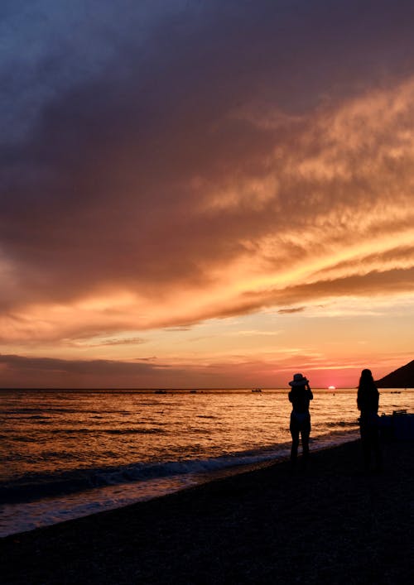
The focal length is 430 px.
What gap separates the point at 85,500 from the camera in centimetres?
1295

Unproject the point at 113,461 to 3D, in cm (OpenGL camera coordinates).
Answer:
(-430, -780, -2002)

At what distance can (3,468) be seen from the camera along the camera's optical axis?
60.4ft

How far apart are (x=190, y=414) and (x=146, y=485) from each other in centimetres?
4125

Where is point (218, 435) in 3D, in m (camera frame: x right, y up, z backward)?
(0.77, -9.84, -29.78)

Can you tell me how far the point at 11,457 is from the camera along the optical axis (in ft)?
70.5

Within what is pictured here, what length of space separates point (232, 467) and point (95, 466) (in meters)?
6.00

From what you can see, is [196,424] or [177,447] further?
[196,424]

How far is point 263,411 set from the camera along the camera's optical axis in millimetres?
59219

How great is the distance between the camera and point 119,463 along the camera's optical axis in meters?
19.3

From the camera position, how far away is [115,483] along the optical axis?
15570mm

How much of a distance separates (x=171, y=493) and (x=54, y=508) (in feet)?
10.9

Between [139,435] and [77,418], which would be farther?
[77,418]

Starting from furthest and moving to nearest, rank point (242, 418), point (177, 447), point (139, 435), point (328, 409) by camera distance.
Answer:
1. point (328, 409)
2. point (242, 418)
3. point (139, 435)
4. point (177, 447)

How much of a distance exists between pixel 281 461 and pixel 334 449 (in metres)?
3.33

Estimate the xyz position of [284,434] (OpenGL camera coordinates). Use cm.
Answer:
(546, -1004, -3058)

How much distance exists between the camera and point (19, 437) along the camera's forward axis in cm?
3031

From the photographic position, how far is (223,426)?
120 ft

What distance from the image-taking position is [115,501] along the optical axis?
1248 centimetres

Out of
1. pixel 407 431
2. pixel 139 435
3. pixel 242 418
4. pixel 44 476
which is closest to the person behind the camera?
pixel 44 476

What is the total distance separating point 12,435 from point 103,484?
62.8 ft

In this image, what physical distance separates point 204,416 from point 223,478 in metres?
36.3

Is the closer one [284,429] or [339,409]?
[284,429]
